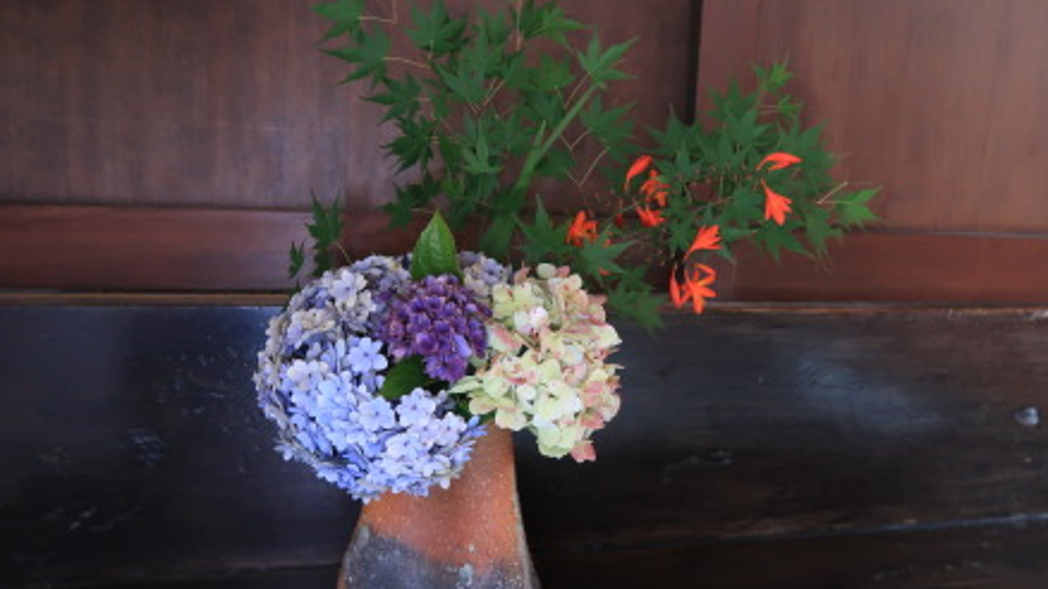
**Depth estimate for the rustic clay vase located at 443,580, please.**
Around 1038 mm

**Does the purple hydrangea flower located at 350,377 appear deeper in the image than the flower arrangement located at 534,264? Reply YES or NO.**
NO

**What's the camera depth reading for the spot at 51,334?**
Around 1196 mm

**How far back from the lens is the spot at 336,432?**
Around 938 mm

**quick check: the spot at 209,530 or the spot at 352,463 closer to cam?**
The spot at 352,463

